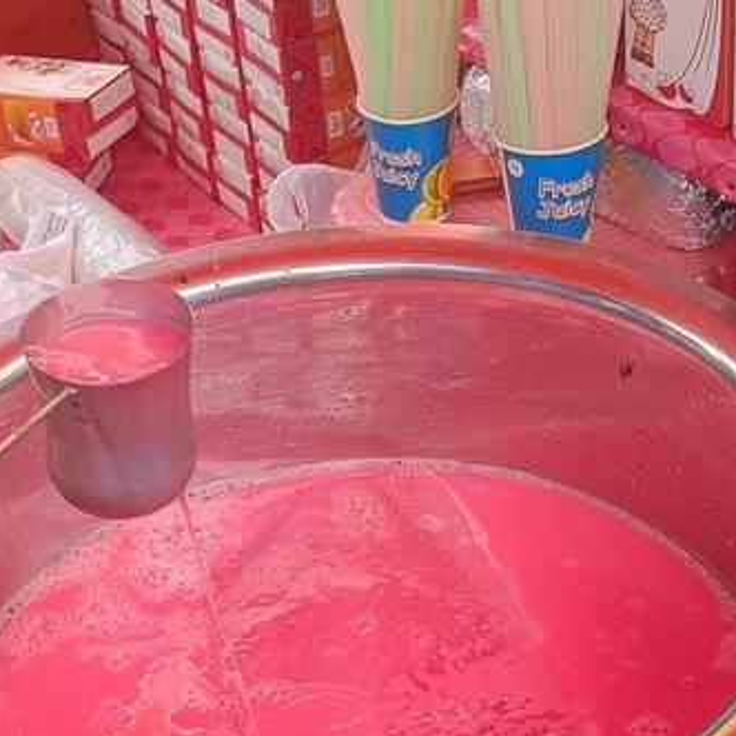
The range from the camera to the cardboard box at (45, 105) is two hundred fifty-eight centimetres.
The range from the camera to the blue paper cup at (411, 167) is one hundred seventy-four centimetres.
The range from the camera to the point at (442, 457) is one hundred seventy-four centimetres.
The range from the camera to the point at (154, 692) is one hundred sixty-two centimetres.
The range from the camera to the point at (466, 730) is one hundred fifty-two centimetres.
